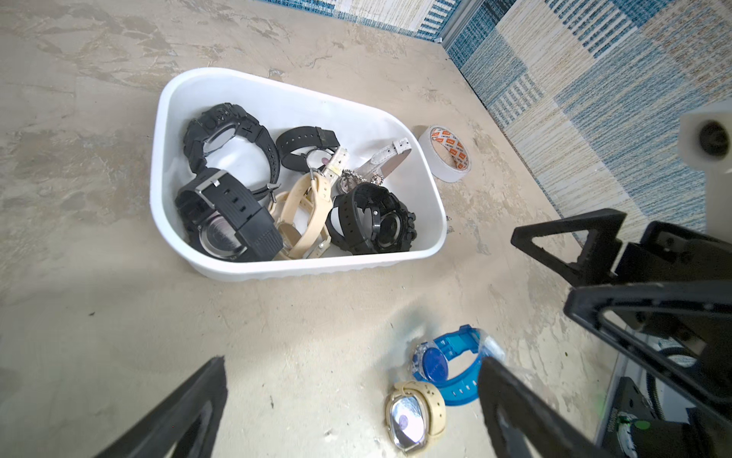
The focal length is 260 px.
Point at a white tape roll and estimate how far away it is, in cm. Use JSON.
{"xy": [448, 172], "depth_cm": 38.7}
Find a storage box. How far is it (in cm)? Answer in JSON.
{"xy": [286, 107], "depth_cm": 24.9}
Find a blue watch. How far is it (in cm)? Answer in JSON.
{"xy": [433, 353], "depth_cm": 24.0}
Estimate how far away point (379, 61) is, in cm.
46.9
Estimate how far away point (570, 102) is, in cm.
51.2
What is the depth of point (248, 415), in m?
0.174
